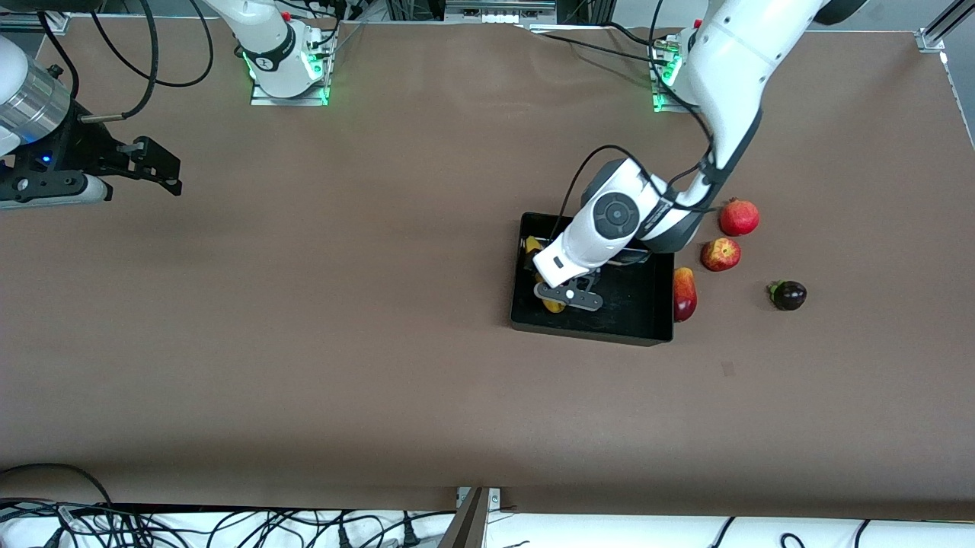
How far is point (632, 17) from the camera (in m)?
2.205
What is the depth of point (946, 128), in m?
1.244
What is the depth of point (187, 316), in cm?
108.2
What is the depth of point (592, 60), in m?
1.306
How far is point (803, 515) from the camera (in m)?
0.956
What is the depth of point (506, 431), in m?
1.009
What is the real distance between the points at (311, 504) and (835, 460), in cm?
103.9
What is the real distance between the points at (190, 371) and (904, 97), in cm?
182.0
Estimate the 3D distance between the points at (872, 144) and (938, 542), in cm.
88.0
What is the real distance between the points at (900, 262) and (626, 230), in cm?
84.5
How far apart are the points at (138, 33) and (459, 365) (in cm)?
123.5
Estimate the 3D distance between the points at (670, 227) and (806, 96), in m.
0.823
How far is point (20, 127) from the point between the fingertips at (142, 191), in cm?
20.4
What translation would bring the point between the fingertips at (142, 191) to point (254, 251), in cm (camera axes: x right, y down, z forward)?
-6.5, 6.0, 46.1
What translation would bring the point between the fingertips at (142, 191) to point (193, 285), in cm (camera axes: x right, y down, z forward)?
-18.8, 13.7, 43.4
